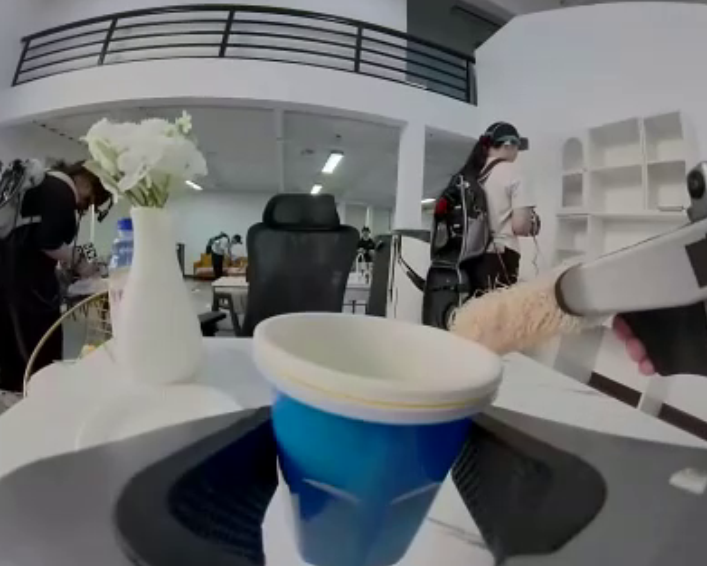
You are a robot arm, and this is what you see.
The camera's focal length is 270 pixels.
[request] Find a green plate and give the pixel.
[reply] I don't see any green plate in this image.
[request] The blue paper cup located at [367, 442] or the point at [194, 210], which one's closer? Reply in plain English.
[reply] The blue paper cup located at [367, 442], it seems.
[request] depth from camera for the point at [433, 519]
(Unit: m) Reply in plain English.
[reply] It's roughly 0.143 m from the lens.
